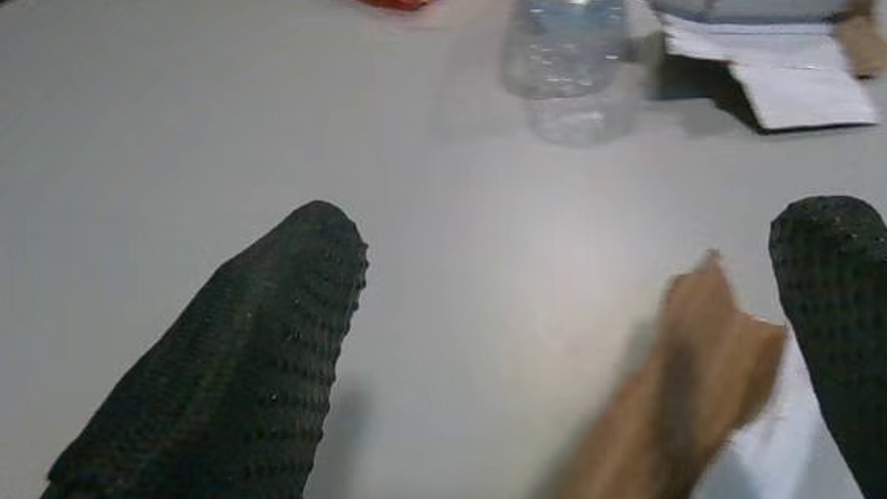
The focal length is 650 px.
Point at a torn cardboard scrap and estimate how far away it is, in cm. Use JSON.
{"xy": [703, 382], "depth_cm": 14.4}
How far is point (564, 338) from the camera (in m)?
0.185
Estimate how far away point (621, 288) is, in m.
0.196
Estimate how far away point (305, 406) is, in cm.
7.8
